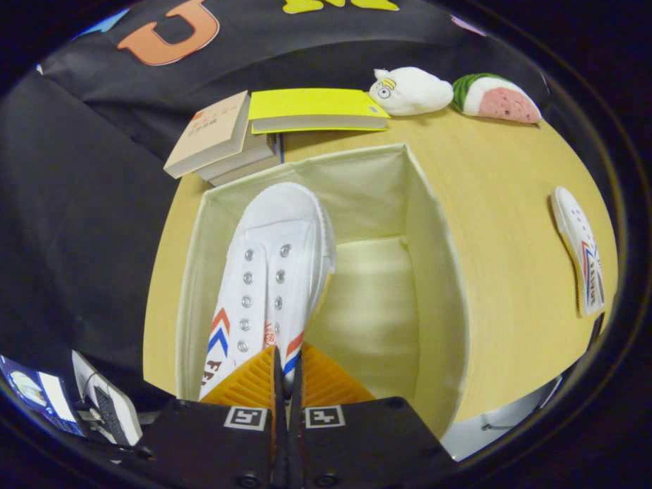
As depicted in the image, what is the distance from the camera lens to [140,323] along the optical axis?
63.1 cm

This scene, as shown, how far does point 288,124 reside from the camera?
34.6 centimetres

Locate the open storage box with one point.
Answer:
[430, 275]

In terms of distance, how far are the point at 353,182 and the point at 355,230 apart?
0.302ft

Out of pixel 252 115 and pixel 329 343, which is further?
pixel 252 115

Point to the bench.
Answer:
(502, 168)

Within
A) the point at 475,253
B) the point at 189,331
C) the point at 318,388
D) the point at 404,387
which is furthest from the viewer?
the point at 475,253

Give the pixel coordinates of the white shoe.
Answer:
(271, 275)

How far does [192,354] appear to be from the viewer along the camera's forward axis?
0.141 metres

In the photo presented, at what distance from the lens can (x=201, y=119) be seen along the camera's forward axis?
39.9 centimetres

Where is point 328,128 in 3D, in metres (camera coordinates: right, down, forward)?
(0.014, -0.247, 0.374)

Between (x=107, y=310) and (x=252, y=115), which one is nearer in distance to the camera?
(x=252, y=115)

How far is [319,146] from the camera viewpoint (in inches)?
17.09

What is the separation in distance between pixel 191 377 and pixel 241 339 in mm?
73

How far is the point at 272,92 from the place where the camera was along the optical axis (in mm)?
384

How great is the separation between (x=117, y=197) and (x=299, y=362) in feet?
2.981

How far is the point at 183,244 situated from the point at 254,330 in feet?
1.267

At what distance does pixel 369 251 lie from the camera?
29.9 centimetres

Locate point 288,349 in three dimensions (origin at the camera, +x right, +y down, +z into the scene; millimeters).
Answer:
(-19, 68, 115)

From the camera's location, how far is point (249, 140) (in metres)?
0.359
